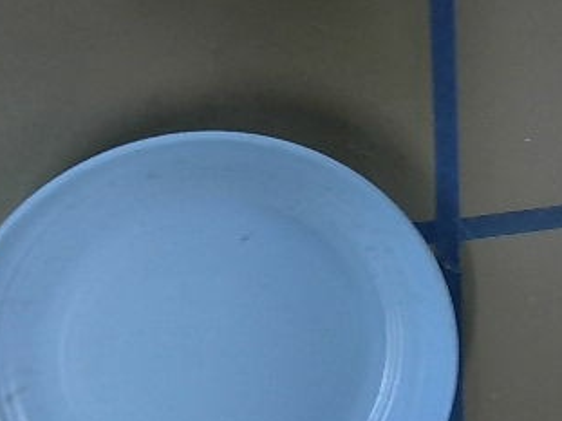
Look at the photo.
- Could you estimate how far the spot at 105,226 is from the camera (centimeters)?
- Its depth is about 32.2 centimeters.
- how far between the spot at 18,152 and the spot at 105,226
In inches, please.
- That's roughly 1.7 inches.
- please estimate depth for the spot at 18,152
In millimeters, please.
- Roughly 316 millimeters.
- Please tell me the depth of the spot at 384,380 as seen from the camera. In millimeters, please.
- 354 millimeters.
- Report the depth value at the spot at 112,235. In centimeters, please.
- I'd estimate 32.4 centimeters.
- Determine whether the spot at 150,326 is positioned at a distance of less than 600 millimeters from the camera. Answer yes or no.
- Yes.
